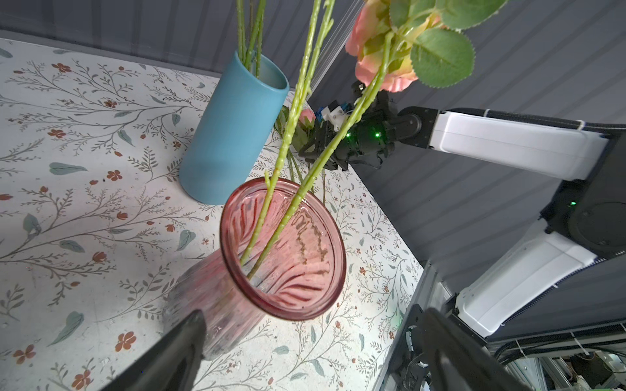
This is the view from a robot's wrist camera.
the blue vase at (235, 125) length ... 221 mm
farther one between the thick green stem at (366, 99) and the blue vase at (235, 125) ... the blue vase
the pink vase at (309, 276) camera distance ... 176 mm
